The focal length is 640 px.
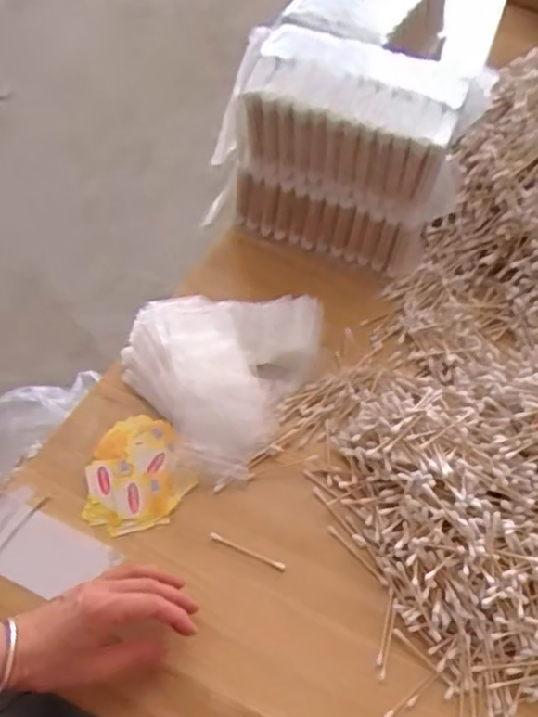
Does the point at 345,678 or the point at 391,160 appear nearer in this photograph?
the point at 345,678

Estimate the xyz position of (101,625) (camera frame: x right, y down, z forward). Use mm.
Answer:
(-110, 171, 392)

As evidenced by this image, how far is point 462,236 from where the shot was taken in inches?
28.34

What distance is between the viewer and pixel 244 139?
674 millimetres

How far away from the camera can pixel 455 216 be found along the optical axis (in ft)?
2.381

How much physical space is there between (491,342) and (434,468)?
0.644 feet

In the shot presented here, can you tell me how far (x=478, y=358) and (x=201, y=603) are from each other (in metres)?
0.344

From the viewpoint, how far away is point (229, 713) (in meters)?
0.415

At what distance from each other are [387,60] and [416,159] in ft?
0.379

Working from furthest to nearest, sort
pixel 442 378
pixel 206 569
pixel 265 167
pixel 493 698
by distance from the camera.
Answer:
pixel 265 167 → pixel 442 378 → pixel 206 569 → pixel 493 698

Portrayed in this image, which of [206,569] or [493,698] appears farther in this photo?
[206,569]

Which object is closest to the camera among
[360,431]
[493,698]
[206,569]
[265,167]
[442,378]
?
[493,698]

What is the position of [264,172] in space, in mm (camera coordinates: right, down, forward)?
(-1, -162, 694)

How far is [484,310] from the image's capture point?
66.5cm

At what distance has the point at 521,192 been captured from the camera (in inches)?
27.55

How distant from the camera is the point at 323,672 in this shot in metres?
0.431

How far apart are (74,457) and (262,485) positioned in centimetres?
16.2

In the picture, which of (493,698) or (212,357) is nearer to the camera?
(493,698)

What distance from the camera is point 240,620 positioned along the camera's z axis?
456 millimetres

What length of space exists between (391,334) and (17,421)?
0.599 meters

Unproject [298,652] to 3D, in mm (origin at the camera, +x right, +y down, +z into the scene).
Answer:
(21, 217, 442)

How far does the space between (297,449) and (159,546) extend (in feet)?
0.485

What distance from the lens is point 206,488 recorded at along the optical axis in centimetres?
53.7
